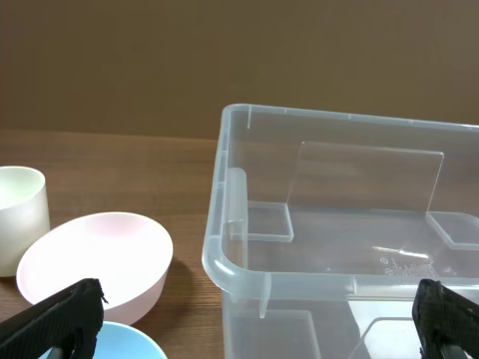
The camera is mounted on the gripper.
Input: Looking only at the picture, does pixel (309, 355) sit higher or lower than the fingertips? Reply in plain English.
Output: In the picture, pixel (309, 355) appears lower than the fingertips.
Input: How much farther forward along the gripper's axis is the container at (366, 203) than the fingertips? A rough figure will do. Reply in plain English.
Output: Estimated 13 inches.
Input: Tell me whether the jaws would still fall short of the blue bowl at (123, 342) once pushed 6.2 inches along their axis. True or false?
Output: False
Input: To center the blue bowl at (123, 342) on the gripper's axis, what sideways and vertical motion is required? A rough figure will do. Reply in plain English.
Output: Slide 4 inches to the left and 5 inches down.
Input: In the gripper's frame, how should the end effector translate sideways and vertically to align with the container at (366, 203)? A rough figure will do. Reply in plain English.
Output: In the gripper frame, pointing the fingers straight at the container at (366, 203) calls for a shift of 6 inches to the right and 6 inches down.
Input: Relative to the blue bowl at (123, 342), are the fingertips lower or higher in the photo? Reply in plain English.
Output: In the photo, the fingertips appear higher than the blue bowl at (123, 342).
